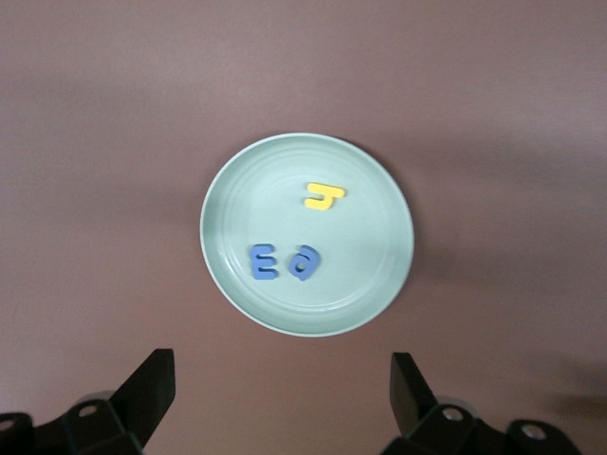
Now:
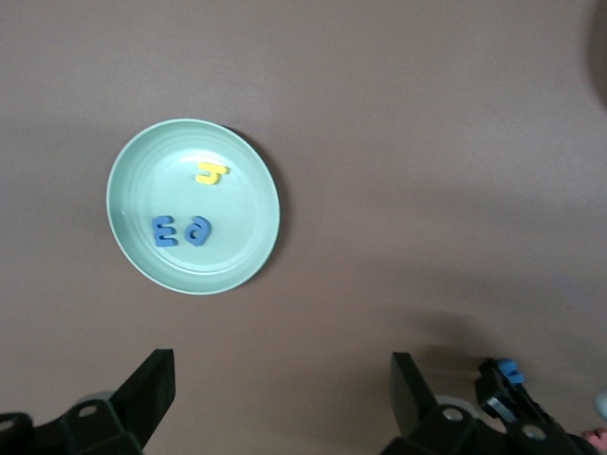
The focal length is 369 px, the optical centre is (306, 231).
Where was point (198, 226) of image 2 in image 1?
[306, 257]
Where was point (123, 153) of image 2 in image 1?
[221, 174]
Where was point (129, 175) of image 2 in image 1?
[224, 198]
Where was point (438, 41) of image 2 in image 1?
out of view
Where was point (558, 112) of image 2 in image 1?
out of view
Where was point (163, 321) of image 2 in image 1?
[258, 358]
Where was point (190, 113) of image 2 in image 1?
[299, 121]
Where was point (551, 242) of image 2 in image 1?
out of view
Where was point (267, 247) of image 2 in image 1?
[394, 288]
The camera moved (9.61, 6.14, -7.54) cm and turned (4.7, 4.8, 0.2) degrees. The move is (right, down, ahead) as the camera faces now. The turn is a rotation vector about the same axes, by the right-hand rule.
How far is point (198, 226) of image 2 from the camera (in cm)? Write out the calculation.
Match in image 1: (306, 257)
Lens distortion: small
Without the rotation = (306, 257) rotated by (-4.7, -4.8, -0.2) degrees = (275, 288)
Shift in x = 275 − 198 = 77 px
Pixels from centre = 275 − 306 = -31 px
Depth = (focal length × move right − pixels from centre × move ahead) / shift = (369 × 9.61 − (-31) × (-7.54)) / 77 = (3546.09 − 233.74) / 77 = 3312.35 / 77 = 43.0 cm
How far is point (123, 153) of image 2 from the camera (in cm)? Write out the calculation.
Match in image 1: (221, 174)
Lens distortion: small
Without the rotation = (221, 174) rotated by (-4.7, -4.8, -0.2) degrees = (189, 204)
Shift in x = 189 − 123 = 66 px
Pixels from centre = 189 − 306 = -117 px
Depth = (focal length × move right − pixels from centre × move ahead) / shift = (369 × 9.61 − (-117) × (-7.54)) / 66 = (3546.09 − 882.18) / 66 = 2663.91 / 66 = 40.4 cm
